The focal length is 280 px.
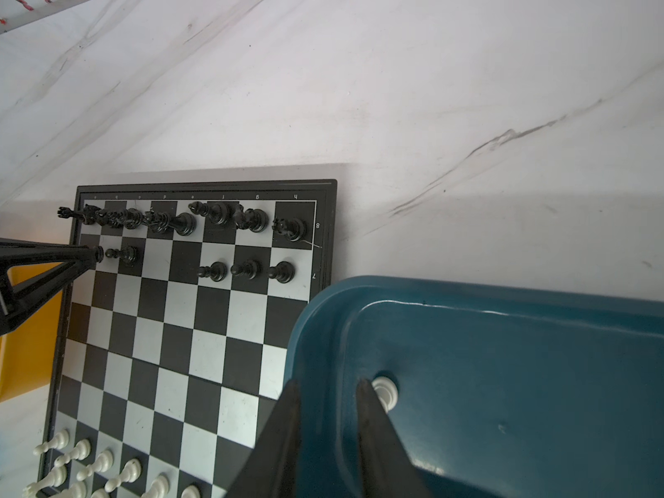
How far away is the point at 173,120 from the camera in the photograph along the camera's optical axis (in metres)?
0.295

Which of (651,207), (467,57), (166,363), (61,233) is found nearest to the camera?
(651,207)

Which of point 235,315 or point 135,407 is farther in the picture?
point 135,407

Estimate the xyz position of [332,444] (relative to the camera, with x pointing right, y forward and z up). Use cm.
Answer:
(0.0, 20.7, -13.1)

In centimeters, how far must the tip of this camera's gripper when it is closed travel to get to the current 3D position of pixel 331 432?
13.6

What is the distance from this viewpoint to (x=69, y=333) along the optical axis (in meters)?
0.300

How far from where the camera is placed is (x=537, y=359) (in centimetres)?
17.5

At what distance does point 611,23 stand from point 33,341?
54.5 cm

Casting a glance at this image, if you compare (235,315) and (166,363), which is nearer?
(235,315)

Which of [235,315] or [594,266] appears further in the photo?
[235,315]

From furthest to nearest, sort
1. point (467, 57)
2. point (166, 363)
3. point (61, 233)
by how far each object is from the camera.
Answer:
1. point (61, 233)
2. point (166, 363)
3. point (467, 57)

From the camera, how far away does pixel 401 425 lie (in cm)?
20.0

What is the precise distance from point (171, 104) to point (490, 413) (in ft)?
1.278

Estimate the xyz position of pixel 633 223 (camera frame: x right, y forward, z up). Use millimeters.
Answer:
(175, 166, 14)

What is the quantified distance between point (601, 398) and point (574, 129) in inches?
5.92

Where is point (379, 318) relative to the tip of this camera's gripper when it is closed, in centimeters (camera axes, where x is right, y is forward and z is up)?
(3.7, 11.1, -0.1)

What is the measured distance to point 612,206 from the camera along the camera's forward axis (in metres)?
0.170

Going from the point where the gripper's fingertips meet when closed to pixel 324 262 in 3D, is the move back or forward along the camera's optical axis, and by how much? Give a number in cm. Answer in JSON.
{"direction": "forward", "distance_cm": 10.9}

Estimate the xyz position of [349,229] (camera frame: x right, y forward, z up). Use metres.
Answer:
(0.013, 0.222, 0.015)

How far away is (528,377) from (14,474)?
1.898ft

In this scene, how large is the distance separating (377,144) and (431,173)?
0.048 metres

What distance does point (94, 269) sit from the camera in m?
0.292

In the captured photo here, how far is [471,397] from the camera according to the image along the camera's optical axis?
7.34 inches

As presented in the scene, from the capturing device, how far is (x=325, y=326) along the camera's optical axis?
189 mm

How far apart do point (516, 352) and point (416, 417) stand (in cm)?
7.6

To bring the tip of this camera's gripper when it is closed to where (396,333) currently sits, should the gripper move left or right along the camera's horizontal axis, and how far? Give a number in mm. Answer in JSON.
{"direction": "right", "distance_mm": 49}

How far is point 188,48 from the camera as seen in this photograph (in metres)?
0.295
